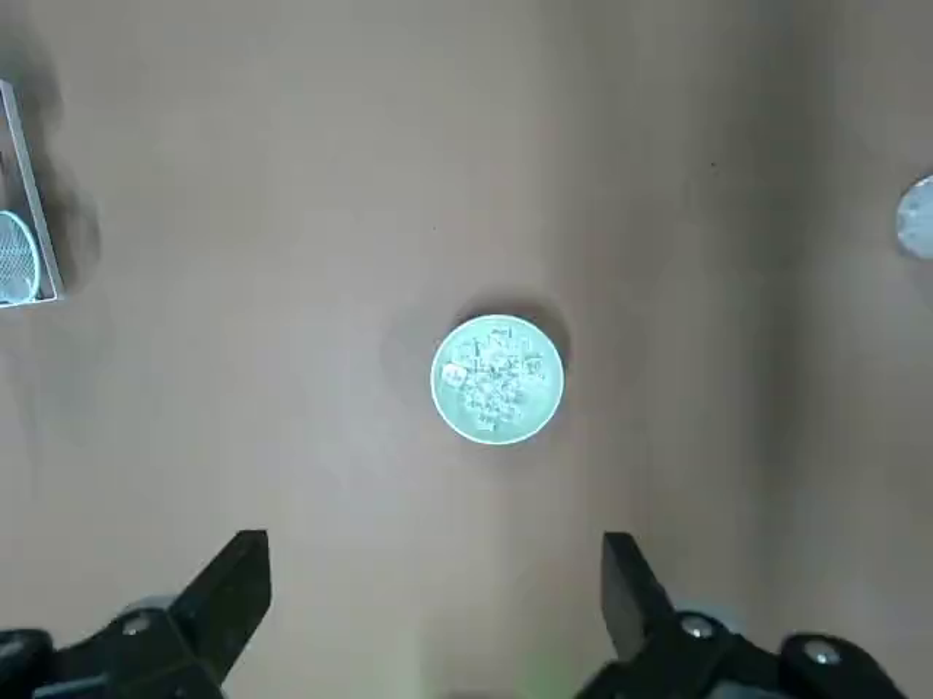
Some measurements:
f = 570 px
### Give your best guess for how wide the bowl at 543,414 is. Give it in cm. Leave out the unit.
13.8

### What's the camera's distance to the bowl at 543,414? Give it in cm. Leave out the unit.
59.6

